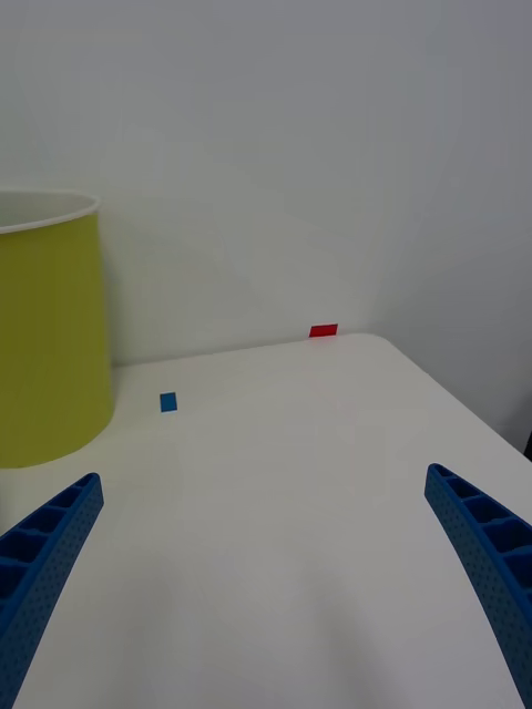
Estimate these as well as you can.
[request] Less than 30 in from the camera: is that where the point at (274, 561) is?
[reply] Yes.
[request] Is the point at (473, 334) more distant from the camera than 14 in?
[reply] Yes.
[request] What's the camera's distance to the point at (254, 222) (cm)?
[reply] Roughly 54.5 cm.
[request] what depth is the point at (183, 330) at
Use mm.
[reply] Roughly 594 mm.
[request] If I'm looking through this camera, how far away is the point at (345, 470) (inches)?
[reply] Roughly 16.4 in.
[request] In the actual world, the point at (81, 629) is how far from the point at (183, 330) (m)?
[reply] Roughly 0.376 m.
